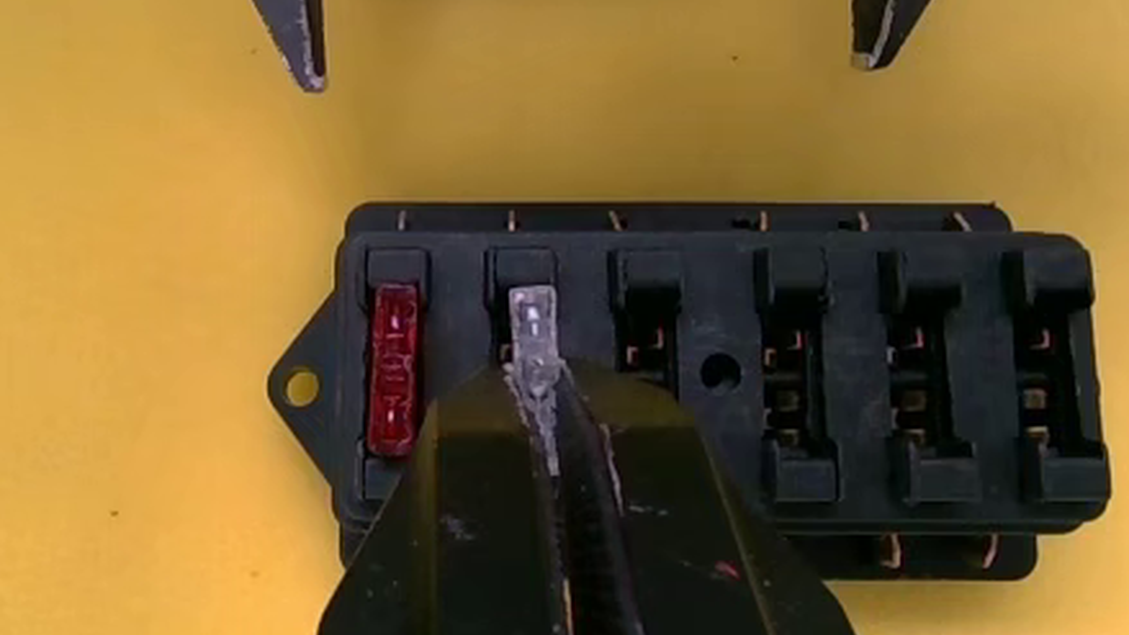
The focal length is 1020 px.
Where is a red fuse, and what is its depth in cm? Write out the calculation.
Pixel: (392, 371)
Edge pixels: (392, 284), (392, 458)
Span in pixels = 458 - 284 = 174 px
Actual span ≈ 2.2 cm
Distance from the camera = focal length × actual span / span in pixels = 1020 × 2.2 / 174 = 12.9 cm
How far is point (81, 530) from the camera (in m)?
0.15
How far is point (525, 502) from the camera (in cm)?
6.9
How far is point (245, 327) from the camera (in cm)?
15.2
